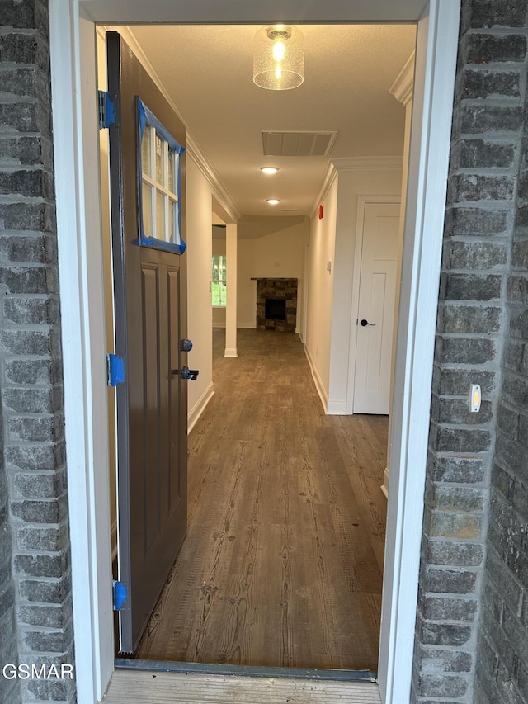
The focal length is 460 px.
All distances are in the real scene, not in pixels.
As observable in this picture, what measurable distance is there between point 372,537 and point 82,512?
5.48 feet

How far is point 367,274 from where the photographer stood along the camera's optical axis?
450cm

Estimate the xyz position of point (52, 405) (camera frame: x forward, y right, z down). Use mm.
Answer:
(1213, -564, 143)

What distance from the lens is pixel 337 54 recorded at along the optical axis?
2188 mm

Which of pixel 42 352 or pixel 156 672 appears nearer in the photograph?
pixel 42 352

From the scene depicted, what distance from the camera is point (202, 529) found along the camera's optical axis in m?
2.50

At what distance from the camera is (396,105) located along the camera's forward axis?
2.79 metres

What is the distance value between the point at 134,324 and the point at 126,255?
23 centimetres

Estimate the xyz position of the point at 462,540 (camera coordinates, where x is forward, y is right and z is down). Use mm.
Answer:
(1241, 541, 515)

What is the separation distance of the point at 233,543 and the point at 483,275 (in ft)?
6.10

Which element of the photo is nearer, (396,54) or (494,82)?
(494,82)

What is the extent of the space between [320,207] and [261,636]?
17.5 ft

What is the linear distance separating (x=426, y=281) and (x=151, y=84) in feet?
4.19

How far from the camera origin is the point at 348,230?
443 centimetres

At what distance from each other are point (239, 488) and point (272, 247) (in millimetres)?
8989

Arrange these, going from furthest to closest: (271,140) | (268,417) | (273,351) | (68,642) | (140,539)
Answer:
1. (273,351)
2. (268,417)
3. (271,140)
4. (140,539)
5. (68,642)

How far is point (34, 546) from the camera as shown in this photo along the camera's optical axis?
1.26 meters

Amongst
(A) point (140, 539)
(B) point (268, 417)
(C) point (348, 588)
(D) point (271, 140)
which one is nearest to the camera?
(A) point (140, 539)

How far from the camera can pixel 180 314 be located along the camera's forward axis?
2152 millimetres

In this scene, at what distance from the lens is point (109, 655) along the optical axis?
1469mm

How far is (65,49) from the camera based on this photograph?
3.80 ft

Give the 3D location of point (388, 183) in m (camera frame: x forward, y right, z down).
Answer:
(4.27, 1.17, -1.58)

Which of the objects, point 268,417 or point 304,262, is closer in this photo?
point 268,417
